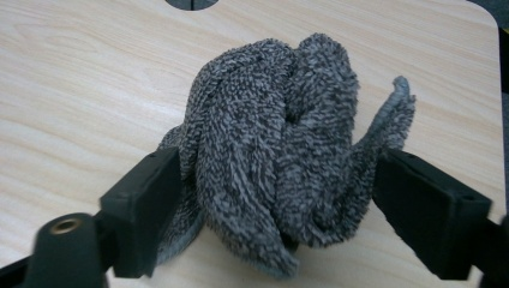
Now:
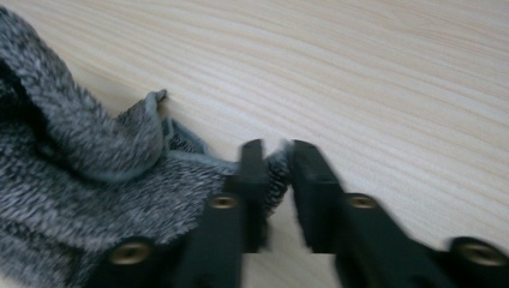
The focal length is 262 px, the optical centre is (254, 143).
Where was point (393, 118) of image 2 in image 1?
hidden
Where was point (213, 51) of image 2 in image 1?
out of view
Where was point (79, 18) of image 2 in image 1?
out of view
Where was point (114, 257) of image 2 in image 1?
on the gripper
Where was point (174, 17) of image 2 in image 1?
out of view
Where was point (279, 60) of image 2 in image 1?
out of view
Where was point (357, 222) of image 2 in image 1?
on the gripper
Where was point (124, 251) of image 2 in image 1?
on the gripper
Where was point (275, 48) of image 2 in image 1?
out of view
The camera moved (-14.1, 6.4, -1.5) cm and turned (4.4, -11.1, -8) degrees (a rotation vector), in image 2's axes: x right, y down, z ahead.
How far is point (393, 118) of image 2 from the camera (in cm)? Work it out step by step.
Match in image 1: hidden, so can't triangulate
Estimated depth ≈ 16.4 cm
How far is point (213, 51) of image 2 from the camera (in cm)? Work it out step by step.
Match in image 1: out of view, so can't triangulate
Estimated depth ≈ 19.9 cm
